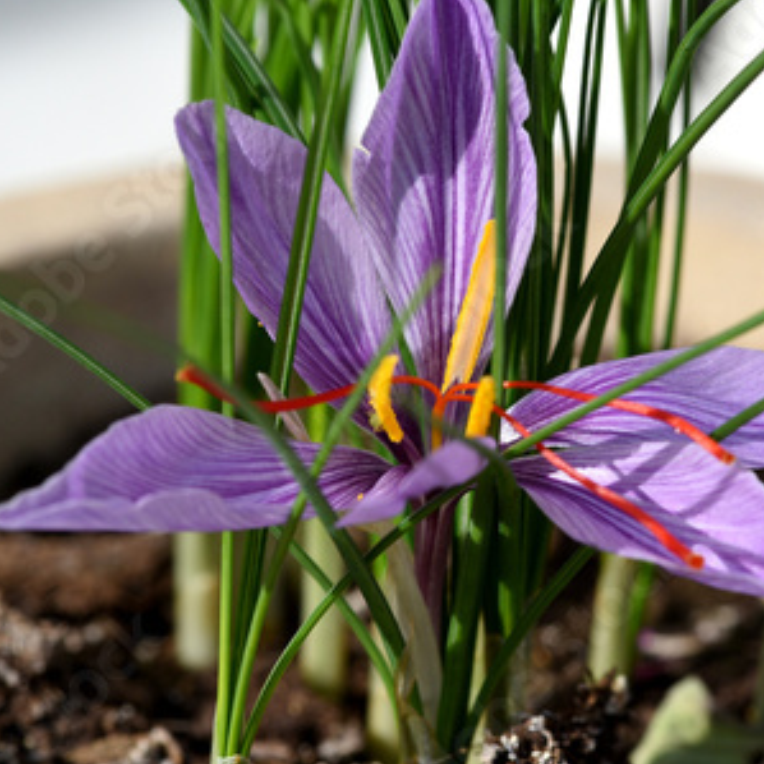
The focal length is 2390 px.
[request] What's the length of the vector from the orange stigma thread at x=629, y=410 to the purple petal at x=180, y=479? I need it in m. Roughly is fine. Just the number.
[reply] 0.04
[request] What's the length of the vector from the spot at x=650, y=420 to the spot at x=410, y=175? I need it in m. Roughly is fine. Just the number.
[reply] 0.03
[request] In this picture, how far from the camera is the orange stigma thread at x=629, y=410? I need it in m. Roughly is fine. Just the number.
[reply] 0.21
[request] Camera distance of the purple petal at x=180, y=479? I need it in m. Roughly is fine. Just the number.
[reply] 0.20
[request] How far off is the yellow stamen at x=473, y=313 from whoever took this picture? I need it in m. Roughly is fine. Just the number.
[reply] 0.22
